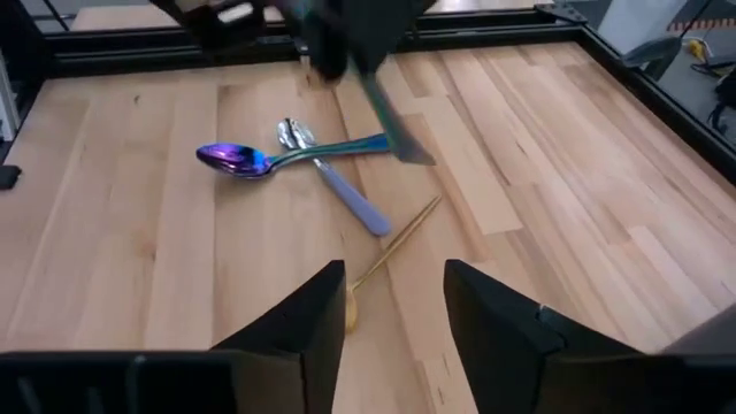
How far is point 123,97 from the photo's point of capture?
0.42 metres

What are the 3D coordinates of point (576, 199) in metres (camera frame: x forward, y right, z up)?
(0.365, 0.207, 0.009)

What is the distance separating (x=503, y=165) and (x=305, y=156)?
20.4 cm

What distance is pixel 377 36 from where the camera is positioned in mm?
100

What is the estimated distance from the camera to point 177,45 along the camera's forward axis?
476 millimetres

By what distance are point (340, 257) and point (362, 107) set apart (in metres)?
0.20

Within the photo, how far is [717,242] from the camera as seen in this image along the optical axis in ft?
1.12

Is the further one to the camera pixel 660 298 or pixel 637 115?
pixel 637 115

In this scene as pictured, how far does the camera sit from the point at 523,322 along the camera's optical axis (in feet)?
0.22

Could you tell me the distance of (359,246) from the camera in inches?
12.50

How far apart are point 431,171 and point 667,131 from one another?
30.6 centimetres

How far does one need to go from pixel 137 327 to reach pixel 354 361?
0.16 meters

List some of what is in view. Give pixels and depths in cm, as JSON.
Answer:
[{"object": "lilac-handled silver utensil", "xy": [339, 189], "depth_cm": 34.9}, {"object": "gold spoon", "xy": [391, 248], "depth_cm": 31.4}]

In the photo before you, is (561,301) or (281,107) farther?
(281,107)

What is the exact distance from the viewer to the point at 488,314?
7.7 cm

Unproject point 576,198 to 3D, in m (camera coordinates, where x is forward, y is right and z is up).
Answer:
(0.366, 0.208, 0.010)

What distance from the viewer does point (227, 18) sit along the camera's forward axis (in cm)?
17.9

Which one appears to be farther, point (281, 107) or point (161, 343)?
point (281, 107)
